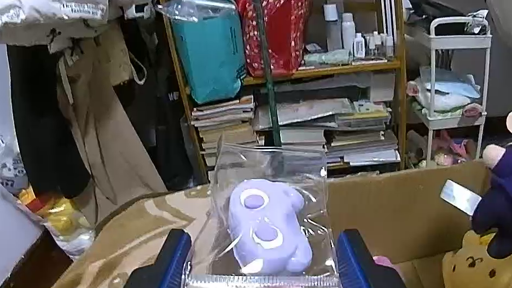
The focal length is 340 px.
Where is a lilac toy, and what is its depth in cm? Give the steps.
Position in the image: (270, 243)
Opposite edges: (230, 232), (298, 223)
Apparent size = √((298 − 230)² + (232 − 223)²) = 69 px
Actual size ≈ 2.5 cm
Distance from the camera = focal length × actual size ÷ apparent size = 340 × 2.5 ÷ 69 = 12.3 cm
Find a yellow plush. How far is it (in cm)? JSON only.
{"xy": [477, 280], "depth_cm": 20.6}
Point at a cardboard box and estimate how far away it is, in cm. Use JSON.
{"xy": [401, 216], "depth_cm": 27.9}
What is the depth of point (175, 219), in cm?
46.4
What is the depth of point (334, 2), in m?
1.02
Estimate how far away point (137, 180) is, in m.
1.03
